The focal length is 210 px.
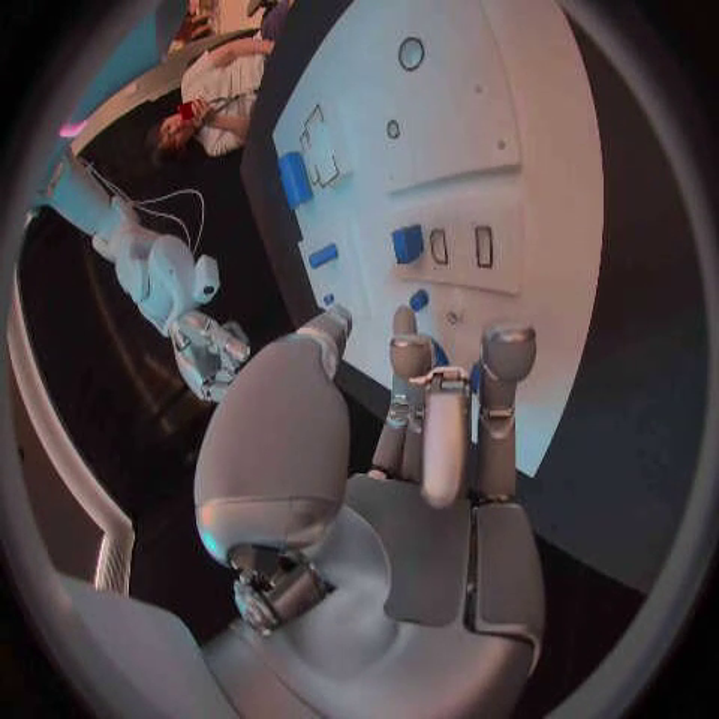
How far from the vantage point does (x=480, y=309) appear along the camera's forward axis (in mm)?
148

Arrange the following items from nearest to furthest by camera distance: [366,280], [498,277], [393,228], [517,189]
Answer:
[517,189] < [498,277] < [393,228] < [366,280]

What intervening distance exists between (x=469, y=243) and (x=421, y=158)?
6.2 centimetres

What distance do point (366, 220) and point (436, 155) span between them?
0.100m

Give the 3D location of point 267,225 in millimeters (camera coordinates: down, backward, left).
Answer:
(-278, -453, 249)

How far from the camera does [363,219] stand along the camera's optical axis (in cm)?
19.8

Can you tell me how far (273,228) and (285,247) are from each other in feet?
0.214

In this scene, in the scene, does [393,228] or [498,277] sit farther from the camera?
[393,228]

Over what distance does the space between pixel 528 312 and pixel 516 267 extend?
30 millimetres

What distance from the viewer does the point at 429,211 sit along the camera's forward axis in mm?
138

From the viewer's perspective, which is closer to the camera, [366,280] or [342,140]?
[342,140]

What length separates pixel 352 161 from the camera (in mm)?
167

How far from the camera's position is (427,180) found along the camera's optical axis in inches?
4.86

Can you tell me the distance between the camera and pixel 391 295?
226 millimetres

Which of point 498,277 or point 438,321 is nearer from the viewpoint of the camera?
point 498,277

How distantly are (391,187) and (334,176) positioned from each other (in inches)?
2.59

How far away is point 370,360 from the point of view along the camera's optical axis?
1.103ft

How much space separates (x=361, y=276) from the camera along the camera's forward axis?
245 mm

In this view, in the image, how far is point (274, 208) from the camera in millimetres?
375

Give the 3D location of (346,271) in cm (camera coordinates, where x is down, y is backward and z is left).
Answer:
(-9.2, -26.0, 2.1)

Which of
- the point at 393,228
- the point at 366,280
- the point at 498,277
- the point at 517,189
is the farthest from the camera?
the point at 366,280

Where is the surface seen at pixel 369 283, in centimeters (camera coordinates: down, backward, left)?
(-7.4, -24.4, -0.8)

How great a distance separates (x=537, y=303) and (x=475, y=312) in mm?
52
